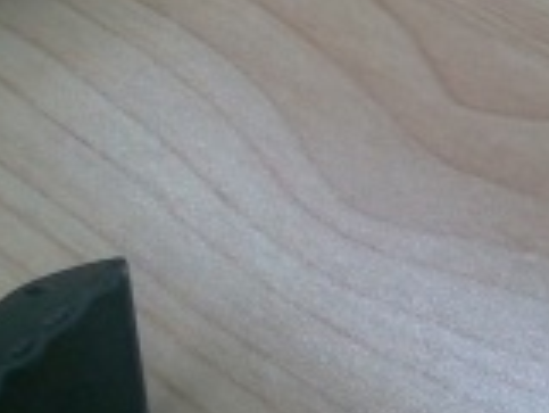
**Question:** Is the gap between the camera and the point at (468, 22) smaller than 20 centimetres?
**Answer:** Yes.

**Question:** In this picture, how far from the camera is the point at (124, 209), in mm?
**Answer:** About 118 millimetres.

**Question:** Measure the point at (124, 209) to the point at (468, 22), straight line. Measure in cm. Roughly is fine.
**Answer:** Around 6 centimetres, point to point.

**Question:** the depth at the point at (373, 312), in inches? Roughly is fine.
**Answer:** I'd say 4 inches.

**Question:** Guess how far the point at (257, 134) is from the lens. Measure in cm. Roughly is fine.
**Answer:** Estimated at 12 centimetres.

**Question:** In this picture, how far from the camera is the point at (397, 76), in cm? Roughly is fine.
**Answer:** The point at (397, 76) sits about 12 centimetres away.

